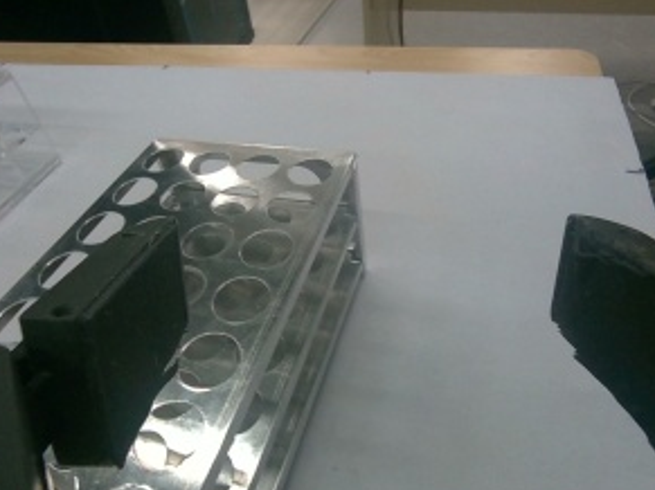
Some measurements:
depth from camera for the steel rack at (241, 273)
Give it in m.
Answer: 0.166 meters
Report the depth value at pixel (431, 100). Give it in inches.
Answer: 15.2 inches
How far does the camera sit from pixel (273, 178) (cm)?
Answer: 20.4 centimeters
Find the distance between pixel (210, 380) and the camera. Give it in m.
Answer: 0.139 meters
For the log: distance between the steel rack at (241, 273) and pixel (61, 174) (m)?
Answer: 0.263 meters
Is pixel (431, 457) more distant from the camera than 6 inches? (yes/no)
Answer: Yes
